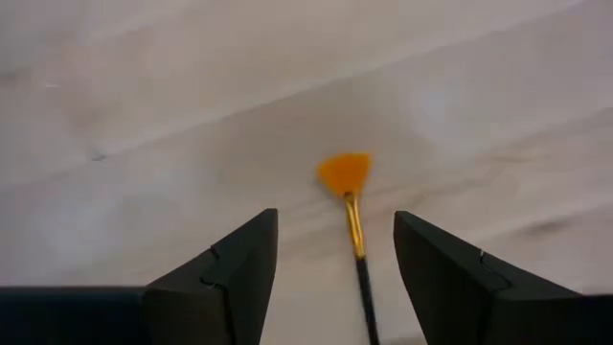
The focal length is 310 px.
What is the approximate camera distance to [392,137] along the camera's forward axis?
5.23 inches

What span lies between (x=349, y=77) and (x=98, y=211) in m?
0.127

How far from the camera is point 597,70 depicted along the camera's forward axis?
0.126 m

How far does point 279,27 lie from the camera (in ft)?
0.398

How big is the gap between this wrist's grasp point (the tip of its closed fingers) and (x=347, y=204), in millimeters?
32

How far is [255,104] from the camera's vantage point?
12.9 centimetres

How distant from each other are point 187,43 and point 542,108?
0.490 ft

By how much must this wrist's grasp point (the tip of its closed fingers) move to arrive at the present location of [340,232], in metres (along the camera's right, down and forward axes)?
(0.005, 0.007, 0.034)

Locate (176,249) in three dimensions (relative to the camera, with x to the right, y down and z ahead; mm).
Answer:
(-62, 35, 146)

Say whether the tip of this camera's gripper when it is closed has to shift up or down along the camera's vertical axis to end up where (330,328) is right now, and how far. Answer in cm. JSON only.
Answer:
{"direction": "down", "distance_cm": 5.9}

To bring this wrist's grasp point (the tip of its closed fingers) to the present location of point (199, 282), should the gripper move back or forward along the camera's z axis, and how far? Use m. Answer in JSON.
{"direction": "back", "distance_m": 0.050}

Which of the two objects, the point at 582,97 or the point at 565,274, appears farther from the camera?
the point at 565,274

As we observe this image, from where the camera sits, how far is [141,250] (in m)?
0.146

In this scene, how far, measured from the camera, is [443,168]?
0.136 m

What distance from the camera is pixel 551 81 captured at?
0.417 feet

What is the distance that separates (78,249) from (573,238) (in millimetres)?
235

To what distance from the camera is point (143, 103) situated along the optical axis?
128mm

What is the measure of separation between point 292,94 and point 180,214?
0.074 metres

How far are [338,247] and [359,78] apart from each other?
76mm

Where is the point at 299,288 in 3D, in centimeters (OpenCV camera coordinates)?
(-0.4, 5.6, 15.2)

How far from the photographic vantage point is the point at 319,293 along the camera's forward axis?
15.2 cm

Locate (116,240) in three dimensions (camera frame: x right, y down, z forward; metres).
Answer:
(-0.090, 0.030, 0.144)

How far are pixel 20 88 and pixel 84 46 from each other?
0.109 ft

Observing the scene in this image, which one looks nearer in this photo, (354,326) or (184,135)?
(184,135)
